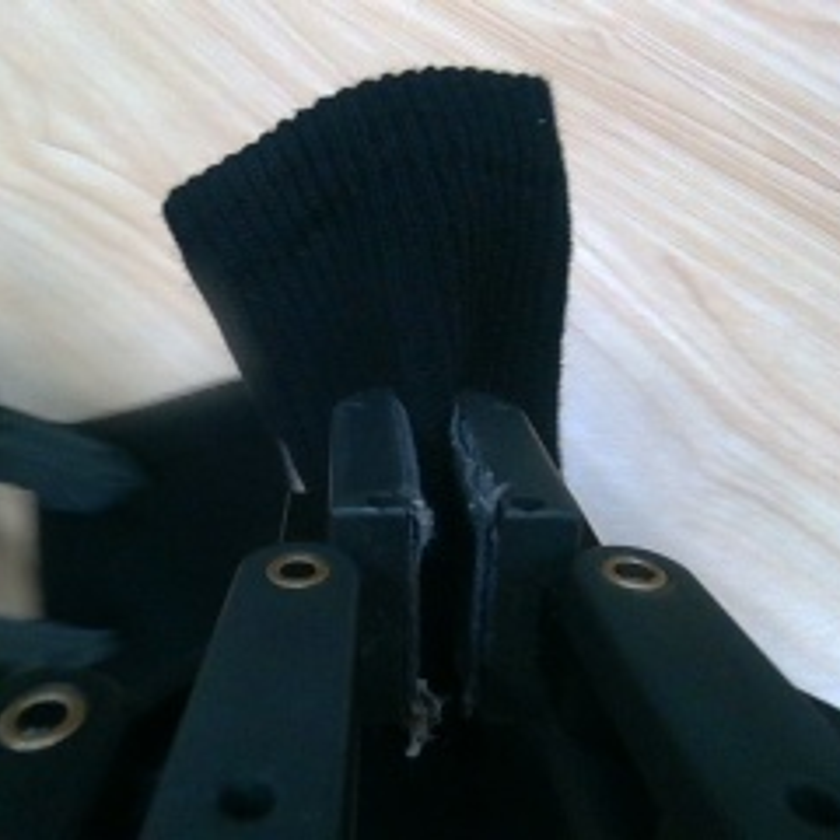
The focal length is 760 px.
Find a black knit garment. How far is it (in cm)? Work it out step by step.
Pixel: (369, 236)
Edges: (242, 370), (566, 212)
Size in the image = sqrt((566 - 242)^2 + (370 - 212)^2) = 360 px
Real size: about 5.0 cm
Distance = focal length * real size / size in the image = 760 * 5.0 / 360 = 10.6 cm
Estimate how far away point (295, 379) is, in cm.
10.1
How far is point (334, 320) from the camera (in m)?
0.10
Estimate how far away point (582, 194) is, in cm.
24.1
